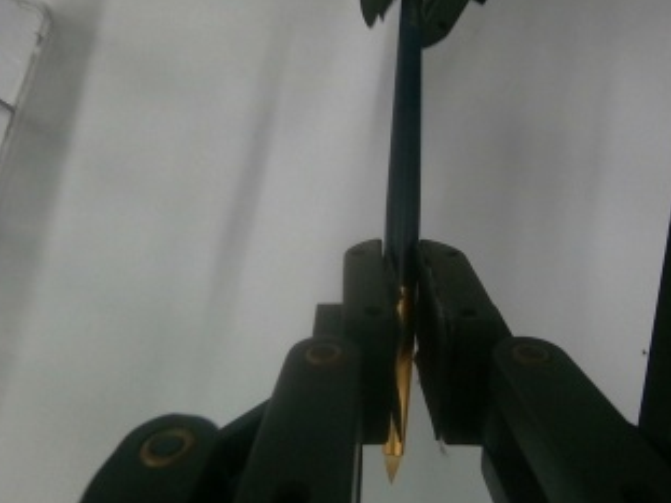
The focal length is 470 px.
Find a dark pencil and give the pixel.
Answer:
(406, 154)

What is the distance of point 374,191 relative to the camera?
0.188 metres

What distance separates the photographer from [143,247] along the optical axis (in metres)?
0.177

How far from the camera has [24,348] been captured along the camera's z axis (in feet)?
0.556

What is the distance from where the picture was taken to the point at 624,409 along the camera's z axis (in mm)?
194

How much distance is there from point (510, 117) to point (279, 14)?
0.105 m

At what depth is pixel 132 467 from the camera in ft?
0.176

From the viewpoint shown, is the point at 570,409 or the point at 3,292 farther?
the point at 3,292

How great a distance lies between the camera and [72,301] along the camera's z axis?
0.566 feet

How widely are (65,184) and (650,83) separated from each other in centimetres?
25.1

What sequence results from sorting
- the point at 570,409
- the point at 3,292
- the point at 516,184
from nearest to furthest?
the point at 570,409, the point at 3,292, the point at 516,184

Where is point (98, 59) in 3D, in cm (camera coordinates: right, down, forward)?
(-9.0, -7.3, 18.0)

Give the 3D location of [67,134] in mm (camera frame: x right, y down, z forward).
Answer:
(-99, -43, 177)

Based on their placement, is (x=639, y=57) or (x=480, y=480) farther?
(x=639, y=57)

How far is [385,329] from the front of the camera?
77 millimetres

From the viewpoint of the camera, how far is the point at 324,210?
185mm

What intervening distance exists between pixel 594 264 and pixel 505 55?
9.9cm

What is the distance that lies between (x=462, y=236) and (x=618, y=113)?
0.309 ft
